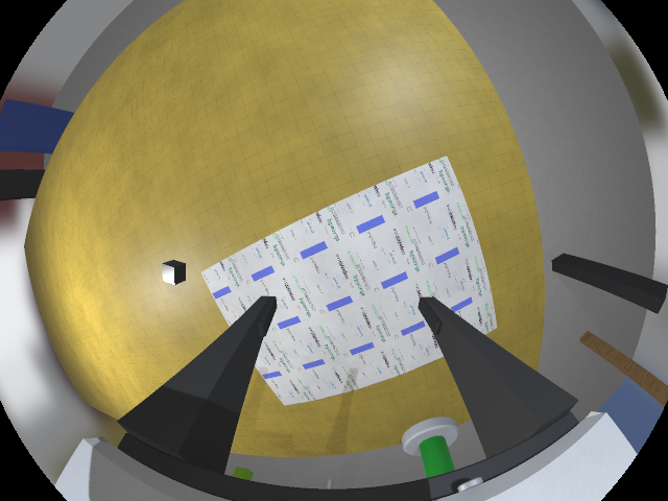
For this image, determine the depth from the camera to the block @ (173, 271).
21.5cm.

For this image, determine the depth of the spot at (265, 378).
25.3cm.

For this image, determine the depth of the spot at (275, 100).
19.8cm.

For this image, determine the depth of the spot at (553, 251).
105.3cm.

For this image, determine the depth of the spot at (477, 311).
21.7cm.

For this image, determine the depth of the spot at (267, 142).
20.7cm.

